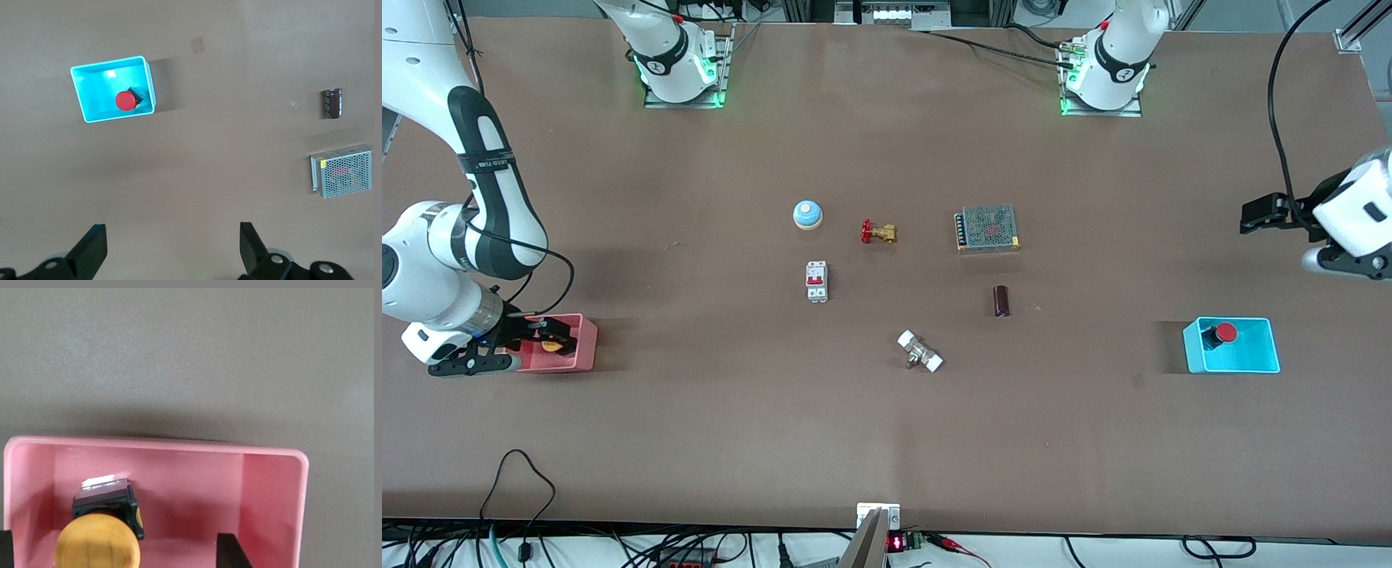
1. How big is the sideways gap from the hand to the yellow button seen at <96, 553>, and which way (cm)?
left by 0.9 centimetres
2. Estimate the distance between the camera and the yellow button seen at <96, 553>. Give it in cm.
15.2 centimetres
